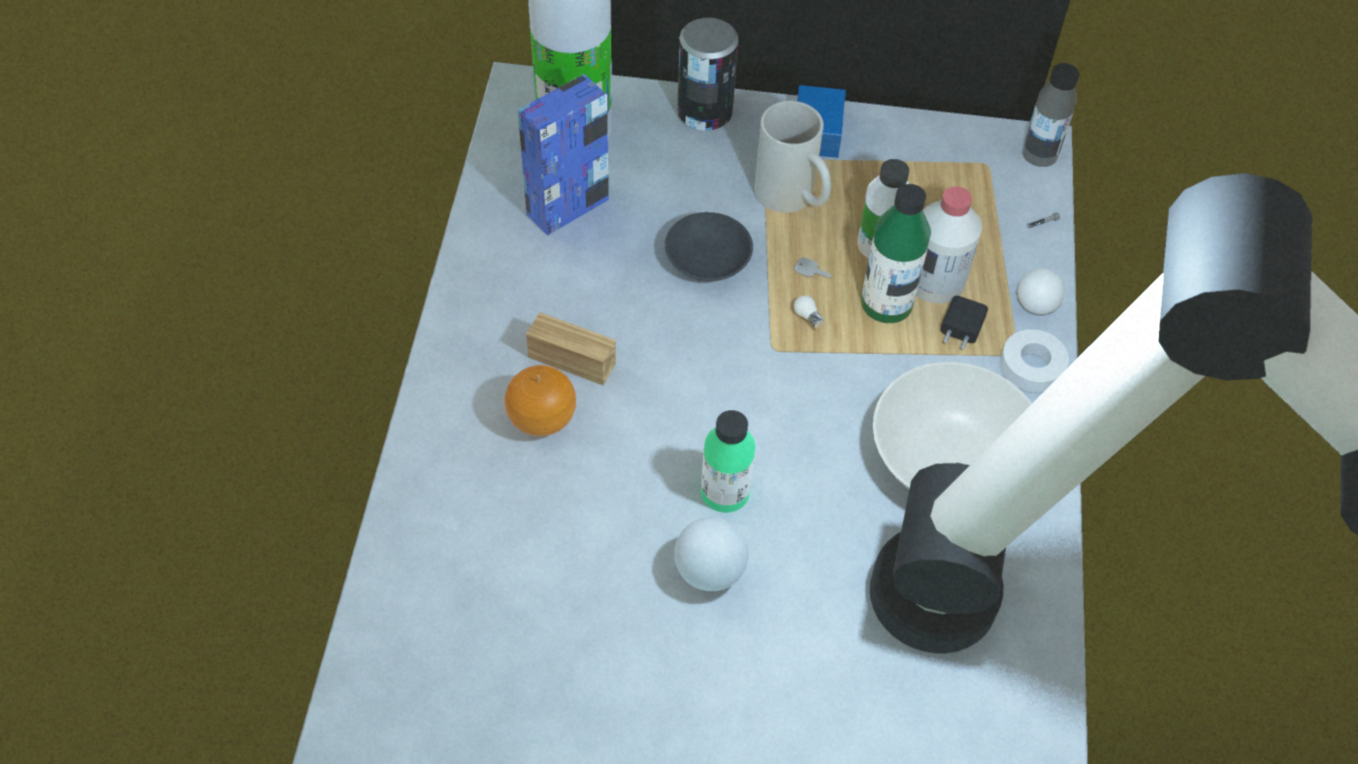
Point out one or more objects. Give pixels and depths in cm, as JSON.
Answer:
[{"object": "ball", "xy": [711, 554], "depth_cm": 139.5}, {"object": "bottle", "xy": [1051, 116], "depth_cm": 170.7}]

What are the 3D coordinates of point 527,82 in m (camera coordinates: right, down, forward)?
(-0.182, -0.360, 1.829)

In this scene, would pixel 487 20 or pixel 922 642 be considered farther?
pixel 487 20

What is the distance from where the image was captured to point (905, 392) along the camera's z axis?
154.2 cm

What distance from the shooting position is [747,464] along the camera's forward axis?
1.435 m

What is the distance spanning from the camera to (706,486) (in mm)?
1475

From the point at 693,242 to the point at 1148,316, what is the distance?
72.5cm

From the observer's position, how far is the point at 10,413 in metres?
2.311

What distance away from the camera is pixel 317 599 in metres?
2.147

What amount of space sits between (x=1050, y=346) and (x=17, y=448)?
154.3 centimetres

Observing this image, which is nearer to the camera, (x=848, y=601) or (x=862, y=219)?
(x=848, y=601)

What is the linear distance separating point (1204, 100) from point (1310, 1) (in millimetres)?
378

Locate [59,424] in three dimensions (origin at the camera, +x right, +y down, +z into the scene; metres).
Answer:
(-0.937, 0.064, 2.303)

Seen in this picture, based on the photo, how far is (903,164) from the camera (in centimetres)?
160.0

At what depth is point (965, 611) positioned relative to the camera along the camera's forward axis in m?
1.354

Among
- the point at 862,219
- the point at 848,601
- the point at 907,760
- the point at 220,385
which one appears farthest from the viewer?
the point at 220,385

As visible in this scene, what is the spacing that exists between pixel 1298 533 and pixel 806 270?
1030 mm

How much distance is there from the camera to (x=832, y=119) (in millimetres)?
1754
